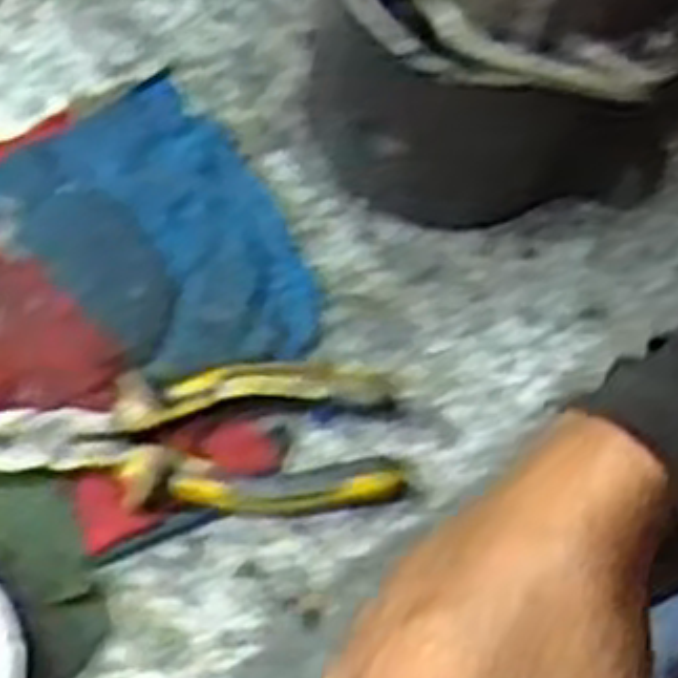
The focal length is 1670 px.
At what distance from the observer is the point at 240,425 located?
24.34 inches

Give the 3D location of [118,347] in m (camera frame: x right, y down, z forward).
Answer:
(-0.081, 0.003, 0.611)

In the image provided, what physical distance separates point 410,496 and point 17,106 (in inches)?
8.71

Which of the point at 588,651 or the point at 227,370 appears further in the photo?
the point at 227,370

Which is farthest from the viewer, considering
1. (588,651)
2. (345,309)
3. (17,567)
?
(345,309)

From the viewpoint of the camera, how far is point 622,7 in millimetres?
533

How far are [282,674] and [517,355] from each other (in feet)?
0.497

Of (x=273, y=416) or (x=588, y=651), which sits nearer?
(x=588, y=651)

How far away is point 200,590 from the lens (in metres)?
0.607

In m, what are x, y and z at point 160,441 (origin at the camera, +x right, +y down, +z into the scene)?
(-0.065, 0.038, 0.608)

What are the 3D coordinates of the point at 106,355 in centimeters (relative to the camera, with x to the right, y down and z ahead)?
(-8.6, 0.6, 61.0)

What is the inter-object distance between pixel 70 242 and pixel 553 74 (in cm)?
19.9

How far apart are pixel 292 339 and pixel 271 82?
0.111 m

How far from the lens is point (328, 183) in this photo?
26.03 inches

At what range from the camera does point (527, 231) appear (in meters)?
0.666

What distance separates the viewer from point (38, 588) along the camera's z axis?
1.929 ft

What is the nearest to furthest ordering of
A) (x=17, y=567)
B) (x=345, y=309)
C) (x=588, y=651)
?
(x=588, y=651), (x=17, y=567), (x=345, y=309)

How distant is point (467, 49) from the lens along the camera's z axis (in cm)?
54.1

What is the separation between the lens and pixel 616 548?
0.438 meters

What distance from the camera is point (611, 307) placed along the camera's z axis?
2.164 ft

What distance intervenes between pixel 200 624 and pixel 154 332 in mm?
108

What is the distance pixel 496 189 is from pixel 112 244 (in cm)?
15.3

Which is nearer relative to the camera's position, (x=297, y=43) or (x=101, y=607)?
(x=101, y=607)
